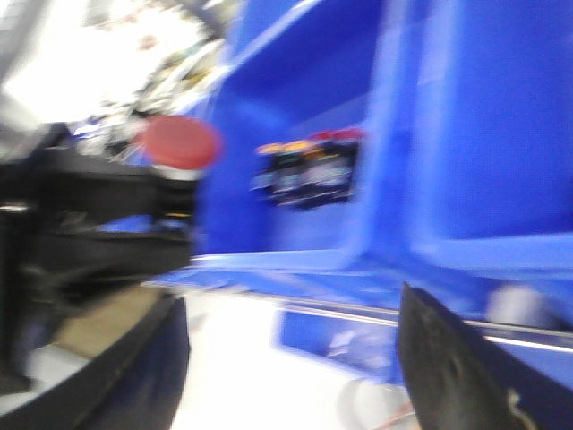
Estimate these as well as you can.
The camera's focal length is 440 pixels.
Could you estimate how far the red button is from the camera? Tell me briefly.

Maybe 8.1 inches.

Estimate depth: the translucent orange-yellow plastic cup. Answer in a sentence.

The camera can't see the translucent orange-yellow plastic cup from here.

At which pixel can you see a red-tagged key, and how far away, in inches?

There isn't a red-tagged key in this view.

Give the pixel coordinates of a blue crate.

(484, 133)

